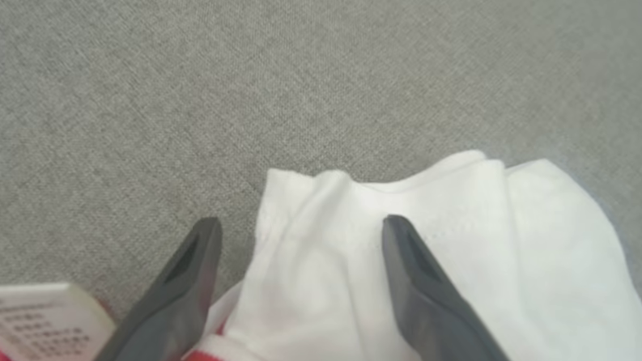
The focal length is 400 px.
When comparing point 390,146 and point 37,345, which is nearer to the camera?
point 37,345

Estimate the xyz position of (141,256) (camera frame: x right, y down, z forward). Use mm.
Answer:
(-52, 22, 112)

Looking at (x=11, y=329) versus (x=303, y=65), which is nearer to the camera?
(x=11, y=329)

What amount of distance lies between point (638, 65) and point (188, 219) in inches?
7.26

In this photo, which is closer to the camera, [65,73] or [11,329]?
[11,329]

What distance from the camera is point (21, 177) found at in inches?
4.62

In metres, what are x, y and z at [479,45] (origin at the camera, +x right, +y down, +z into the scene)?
(0.060, -0.051, 0.157)

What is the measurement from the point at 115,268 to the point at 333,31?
0.359 ft

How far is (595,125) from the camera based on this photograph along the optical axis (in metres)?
0.15

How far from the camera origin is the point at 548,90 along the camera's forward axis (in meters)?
0.15

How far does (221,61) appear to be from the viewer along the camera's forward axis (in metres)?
0.14

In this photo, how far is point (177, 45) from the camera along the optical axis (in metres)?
0.14

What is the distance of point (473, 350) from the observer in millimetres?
67

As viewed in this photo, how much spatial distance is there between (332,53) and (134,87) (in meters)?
0.07

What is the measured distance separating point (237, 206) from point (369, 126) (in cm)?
5.1

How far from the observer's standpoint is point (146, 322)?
0.07m

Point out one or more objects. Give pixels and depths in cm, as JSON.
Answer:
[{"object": "care label", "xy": [20, 329], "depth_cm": 6.9}]

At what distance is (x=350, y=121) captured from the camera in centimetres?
13.6
